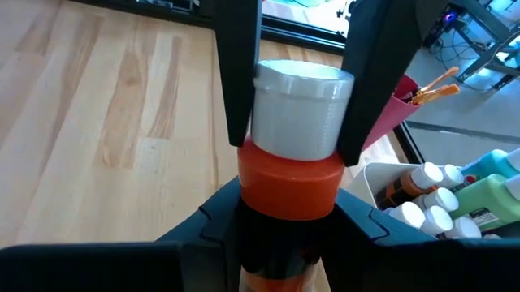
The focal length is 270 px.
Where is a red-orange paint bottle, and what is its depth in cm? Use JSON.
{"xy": [290, 182], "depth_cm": 6.8}
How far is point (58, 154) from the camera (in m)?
0.30
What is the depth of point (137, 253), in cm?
3.4
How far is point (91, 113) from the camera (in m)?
0.34
